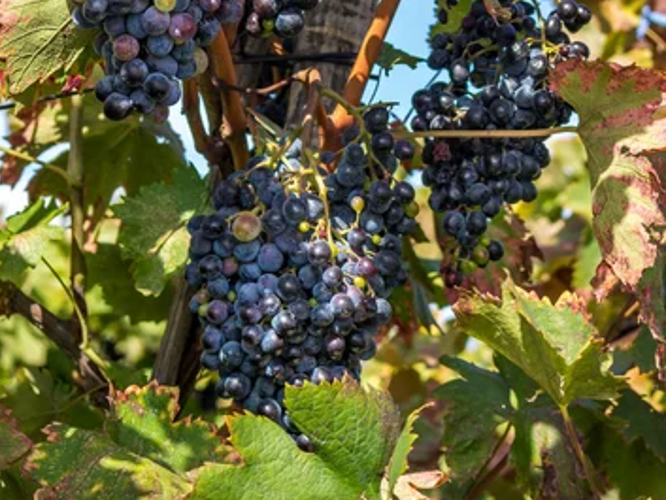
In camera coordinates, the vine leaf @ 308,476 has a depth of 104.1 centimetres.
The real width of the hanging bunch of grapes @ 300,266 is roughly 11.7 centimetres.
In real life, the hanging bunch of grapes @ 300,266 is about 17.5 centimetres long.
